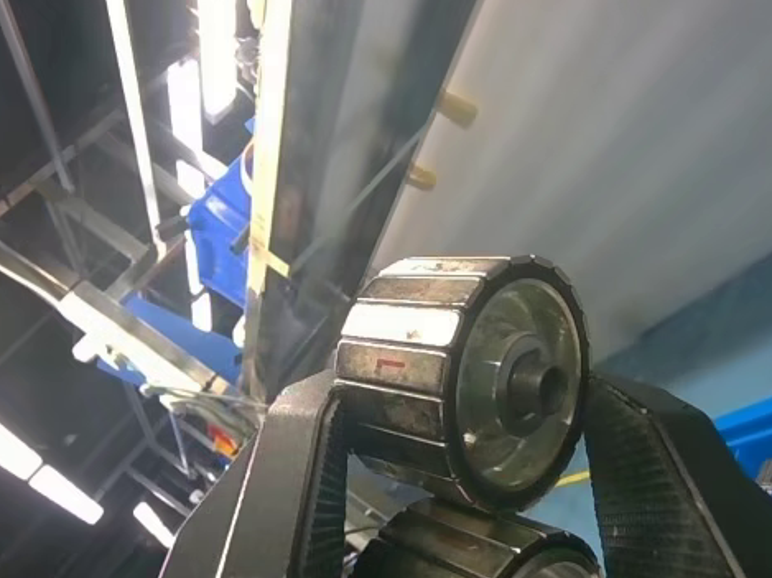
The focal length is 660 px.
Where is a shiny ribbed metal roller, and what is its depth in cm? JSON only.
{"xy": [465, 361], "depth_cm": 8.6}
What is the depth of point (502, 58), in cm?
73.5
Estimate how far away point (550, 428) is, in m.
0.097
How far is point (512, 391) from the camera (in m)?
0.090
